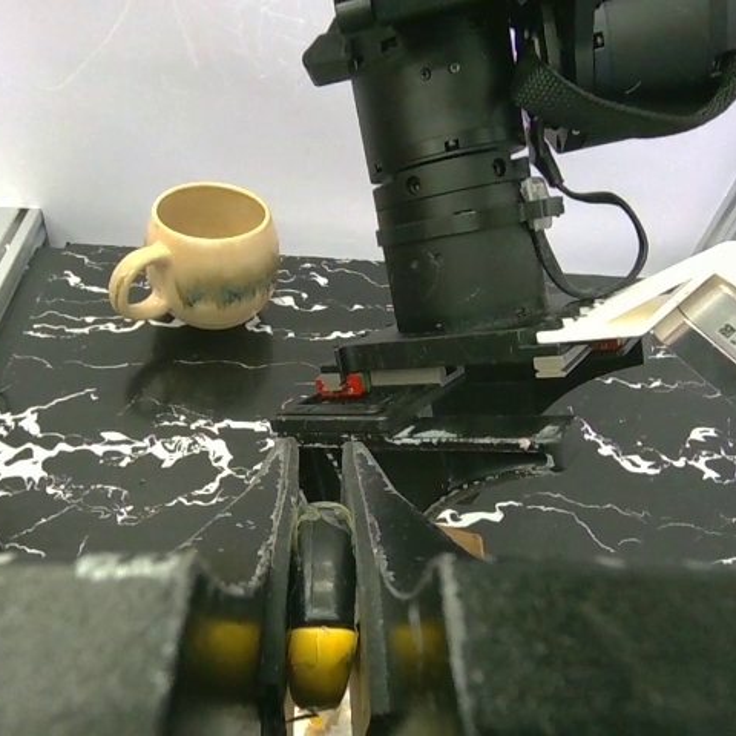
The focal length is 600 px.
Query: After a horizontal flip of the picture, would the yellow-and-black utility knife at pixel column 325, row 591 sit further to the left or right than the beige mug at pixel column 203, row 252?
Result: left
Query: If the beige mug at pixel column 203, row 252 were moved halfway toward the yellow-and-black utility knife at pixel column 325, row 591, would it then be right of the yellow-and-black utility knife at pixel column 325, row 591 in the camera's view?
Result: no
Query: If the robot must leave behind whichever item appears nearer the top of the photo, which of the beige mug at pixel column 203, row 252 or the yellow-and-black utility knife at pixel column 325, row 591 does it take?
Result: the yellow-and-black utility knife
